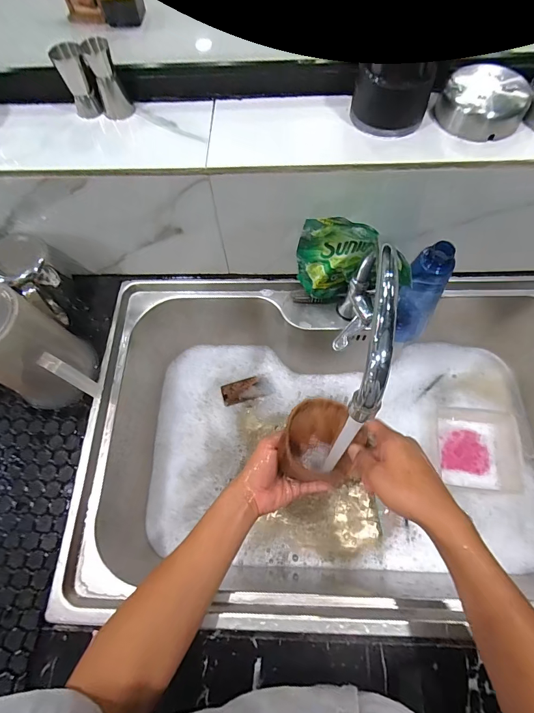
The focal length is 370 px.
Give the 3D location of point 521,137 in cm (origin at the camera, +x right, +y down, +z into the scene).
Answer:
(30.3, -26.0, 44.0)

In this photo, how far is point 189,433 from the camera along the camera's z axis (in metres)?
0.714

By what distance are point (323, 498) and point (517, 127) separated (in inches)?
24.05

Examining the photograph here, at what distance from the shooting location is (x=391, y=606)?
1.422ft

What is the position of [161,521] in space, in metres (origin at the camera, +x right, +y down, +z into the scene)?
(-0.187, 0.290, 0.652)

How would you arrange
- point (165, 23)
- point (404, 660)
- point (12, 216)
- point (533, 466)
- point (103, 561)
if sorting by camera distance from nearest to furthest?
point (404, 660), point (103, 561), point (12, 216), point (533, 466), point (165, 23)

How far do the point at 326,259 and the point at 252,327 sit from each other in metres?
0.230

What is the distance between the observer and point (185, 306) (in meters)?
0.675

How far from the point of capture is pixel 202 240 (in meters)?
0.558

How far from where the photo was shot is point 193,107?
0.499m

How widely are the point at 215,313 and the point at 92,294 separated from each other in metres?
0.217

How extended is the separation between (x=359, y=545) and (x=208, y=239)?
0.563 meters

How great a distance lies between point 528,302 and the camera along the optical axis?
630mm

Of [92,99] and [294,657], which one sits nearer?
[294,657]

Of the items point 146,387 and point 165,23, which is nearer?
point 146,387

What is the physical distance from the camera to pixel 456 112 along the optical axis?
447 mm

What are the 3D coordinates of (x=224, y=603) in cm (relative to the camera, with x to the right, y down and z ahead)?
(-5.1, 29.9, 44.6)

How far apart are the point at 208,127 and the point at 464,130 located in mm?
320

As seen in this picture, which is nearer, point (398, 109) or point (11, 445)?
point (398, 109)

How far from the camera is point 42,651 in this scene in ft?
1.396

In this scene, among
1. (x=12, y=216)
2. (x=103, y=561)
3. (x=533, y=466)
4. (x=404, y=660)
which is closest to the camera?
(x=404, y=660)

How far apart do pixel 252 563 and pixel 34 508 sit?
1.137 ft

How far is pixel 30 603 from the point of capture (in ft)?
1.469
